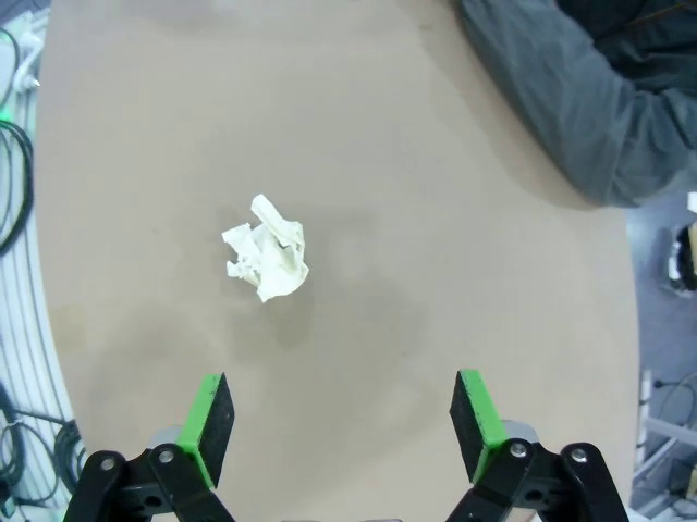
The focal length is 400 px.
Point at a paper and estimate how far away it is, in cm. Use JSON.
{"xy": [269, 249], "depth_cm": 29.3}
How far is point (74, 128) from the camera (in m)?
0.296
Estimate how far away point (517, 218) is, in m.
0.341
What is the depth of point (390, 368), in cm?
32.7
